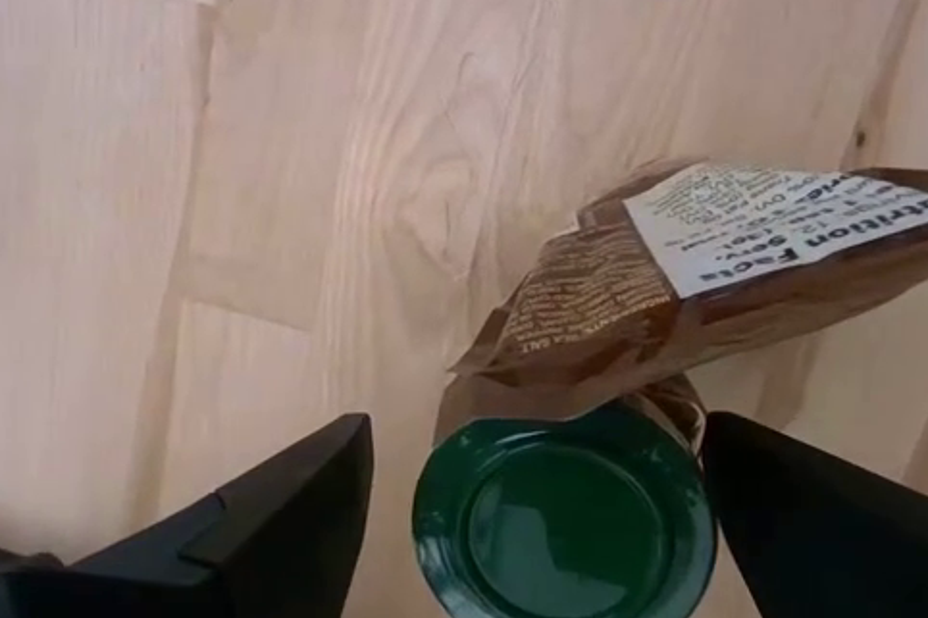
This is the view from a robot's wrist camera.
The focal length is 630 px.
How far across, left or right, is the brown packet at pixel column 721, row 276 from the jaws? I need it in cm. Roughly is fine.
Right: 2 centimetres

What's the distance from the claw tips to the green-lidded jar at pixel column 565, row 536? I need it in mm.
24 millimetres

